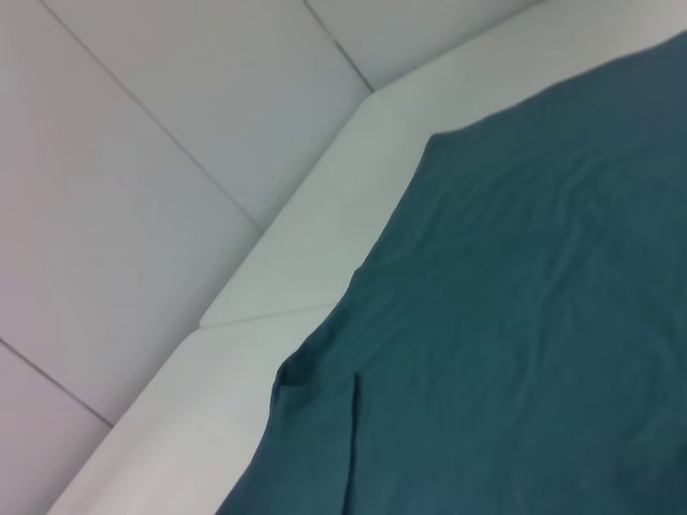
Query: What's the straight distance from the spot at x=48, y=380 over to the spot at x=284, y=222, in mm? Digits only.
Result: 404
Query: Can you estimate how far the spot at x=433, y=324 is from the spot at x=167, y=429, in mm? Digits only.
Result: 374
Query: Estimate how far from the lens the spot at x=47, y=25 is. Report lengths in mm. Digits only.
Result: 916
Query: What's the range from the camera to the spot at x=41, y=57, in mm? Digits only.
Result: 906
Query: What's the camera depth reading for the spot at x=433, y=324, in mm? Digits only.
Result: 539
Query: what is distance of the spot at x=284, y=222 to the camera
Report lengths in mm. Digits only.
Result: 1036
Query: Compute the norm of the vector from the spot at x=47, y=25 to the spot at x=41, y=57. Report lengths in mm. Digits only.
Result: 49
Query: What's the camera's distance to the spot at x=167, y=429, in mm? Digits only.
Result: 748
